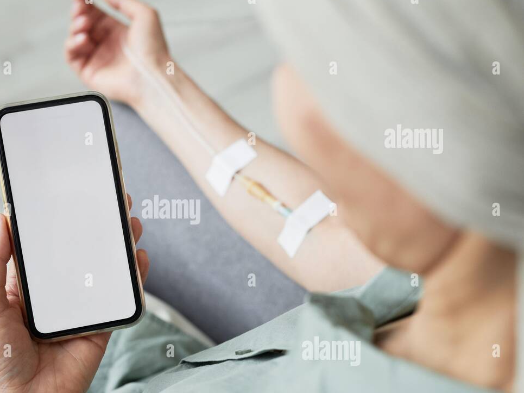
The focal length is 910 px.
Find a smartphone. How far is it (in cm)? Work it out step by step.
Location: (68, 217)
Edge pixels: (49, 98), (89, 333)
Span in pixels = √((89 - 49)² + (333 - 98)²) = 238 px
Actual span ≈ 15.3 cm
Depth = focal length × actual span / span in pixels = 910 × 15.3 / 238 = 58.5 cm
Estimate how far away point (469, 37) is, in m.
0.372
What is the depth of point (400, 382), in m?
0.439
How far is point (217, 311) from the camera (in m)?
0.687
